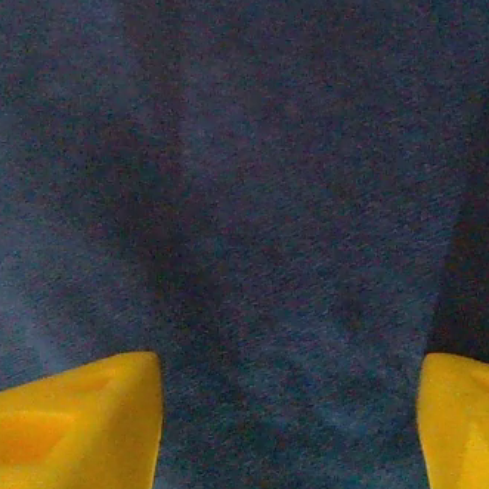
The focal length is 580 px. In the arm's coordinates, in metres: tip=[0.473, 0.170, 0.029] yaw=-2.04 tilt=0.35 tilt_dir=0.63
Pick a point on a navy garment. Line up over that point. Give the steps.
Navy garment: at (234, 95)
Spot straight below the gripper: (304, 358)
Offset right in the image: about -0.011 m
Offset up in the image: about 0.045 m
Image right, in the arm's axes = (cos(yaw), sin(yaw)) = (cos(-2.04), sin(-2.04)) = (-0.452, -0.892)
Image up, in the arm's axes = (-sin(yaw), cos(yaw)) = (0.892, -0.452)
Move = offset right * image right + offset up * image up = -0.011 * (-0.452, -0.892) + 0.045 * (0.892, -0.452) = (0.045, -0.011) m
New position = tip + move = (0.473, 0.170) + (0.045, -0.011) = (0.518, 0.159) m
Distance to move = sqrt(0.045^2 + (-0.011)^2) = 0.046 m
Already lined up (within 0.02 m)? 0.046 >= 0.02, so no
